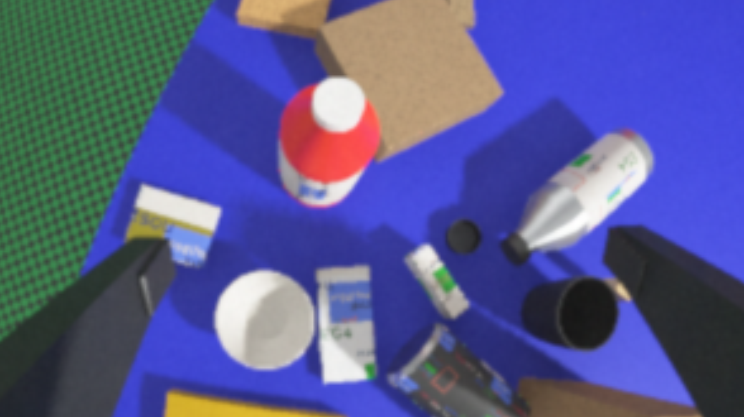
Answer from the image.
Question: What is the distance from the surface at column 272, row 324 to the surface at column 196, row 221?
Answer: 0.113m

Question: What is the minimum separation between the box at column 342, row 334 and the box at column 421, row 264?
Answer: 0.035m

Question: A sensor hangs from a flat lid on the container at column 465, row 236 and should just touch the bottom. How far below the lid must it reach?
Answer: 0.011m

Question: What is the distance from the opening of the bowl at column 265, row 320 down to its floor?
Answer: 0.034m

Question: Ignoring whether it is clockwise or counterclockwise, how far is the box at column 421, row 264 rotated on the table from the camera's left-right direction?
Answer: 55°

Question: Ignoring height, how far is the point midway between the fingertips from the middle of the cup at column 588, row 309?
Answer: 0.234m

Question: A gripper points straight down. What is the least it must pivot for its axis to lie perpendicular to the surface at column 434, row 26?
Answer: 0°

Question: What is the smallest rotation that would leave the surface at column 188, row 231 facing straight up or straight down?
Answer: 0°

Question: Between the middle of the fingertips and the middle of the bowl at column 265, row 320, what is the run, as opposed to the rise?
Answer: 0.052m

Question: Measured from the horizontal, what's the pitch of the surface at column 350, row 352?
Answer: 0°

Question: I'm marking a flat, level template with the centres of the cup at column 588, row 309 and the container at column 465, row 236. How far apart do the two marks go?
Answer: 0.118m

